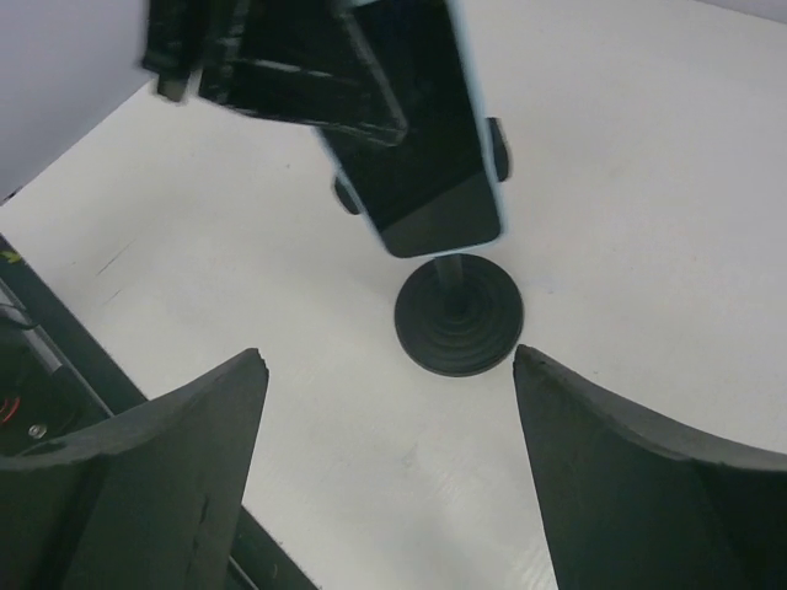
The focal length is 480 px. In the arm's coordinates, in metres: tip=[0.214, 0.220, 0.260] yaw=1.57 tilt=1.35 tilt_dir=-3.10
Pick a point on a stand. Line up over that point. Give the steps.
Stand: at (460, 310)
Spot straight below the gripper: (453, 464)
Gap right in the image ≈ 0.013 m
Gap up in the image ≈ 0.121 m
Image right, in the arm's axes = (cos(yaw), sin(yaw)) = (cos(1.57), sin(1.57)) = (0.001, 1.000)
Image up, in the arm's axes = (-sin(yaw), cos(yaw)) = (-1.000, 0.001)
Move = gap right * image right + gap up * image up = 0.013 * (0.001, 1.000) + 0.121 * (-1.000, 0.001) = (-0.121, 0.013) m
Target = tip + move = (0.214, 0.220) + (-0.121, 0.013) = (0.093, 0.233) m
Length of the move = sqrt((-0.121)^2 + 0.013^2) = 0.122 m
Lined up already (within 0.02 m)? 0.122 >= 0.02, so no
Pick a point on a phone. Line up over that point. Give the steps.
Phone: at (427, 193)
Spot straight below the gripper: (453, 464)
Gap right in the image ≈ 0.007 m, ignoring height (the point only appears left of the landing spot because of the viewpoint)
Gap up in the image ≈ 0.110 m
Image right, in the arm's axes = (cos(yaw), sin(yaw)) = (cos(1.57), sin(1.57)) = (0.001, 1.000)
Image up, in the arm's axes = (-sin(yaw), cos(yaw)) = (-1.000, 0.001)
Move = gap right * image right + gap up * image up = 0.007 * (0.001, 1.000) + 0.110 * (-1.000, 0.001) = (-0.110, 0.007) m
Target = tip + move = (0.214, 0.220) + (-0.110, 0.007) = (0.104, 0.227) m
Length of the move = sqrt((-0.110)^2 + 0.007^2) = 0.110 m
Lined up already (within 0.02 m)? 0.110 >= 0.02, so no
